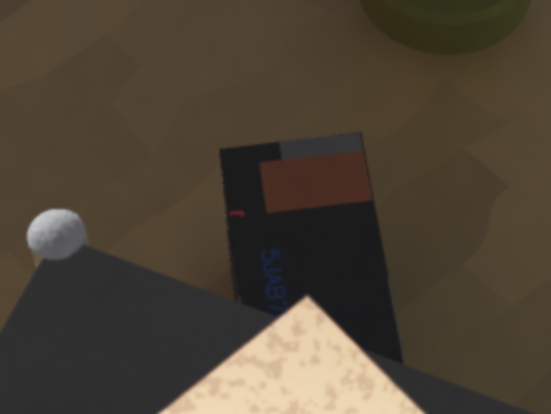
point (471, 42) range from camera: 84 centimeters
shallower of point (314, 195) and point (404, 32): Point (314, 195)
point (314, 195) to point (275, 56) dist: 18 centimeters
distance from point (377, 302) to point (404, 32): 22 centimeters
